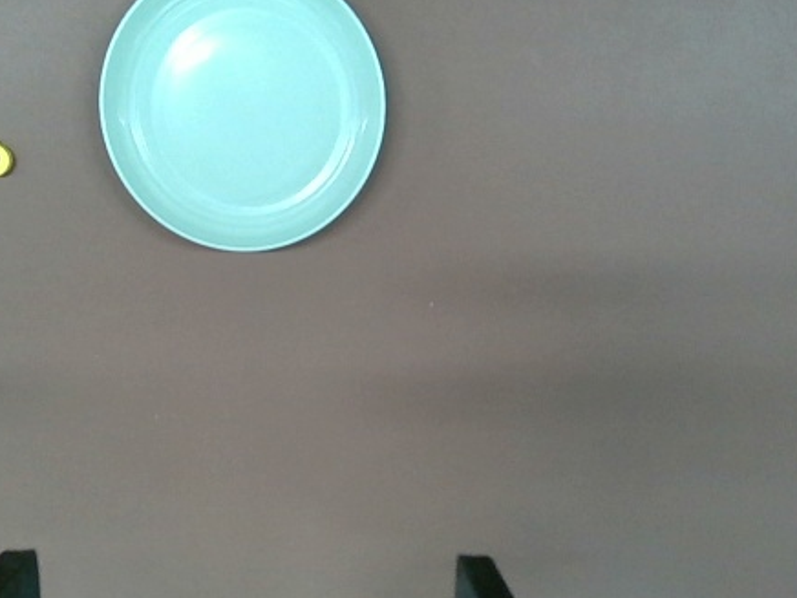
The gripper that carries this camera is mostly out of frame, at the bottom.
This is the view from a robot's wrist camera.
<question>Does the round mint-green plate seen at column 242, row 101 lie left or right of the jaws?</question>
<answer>left</answer>
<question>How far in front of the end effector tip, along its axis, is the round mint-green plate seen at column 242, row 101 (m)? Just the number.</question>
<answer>0.368</answer>
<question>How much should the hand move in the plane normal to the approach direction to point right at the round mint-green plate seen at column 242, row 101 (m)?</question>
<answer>left by 0.028, up by 0.171</answer>
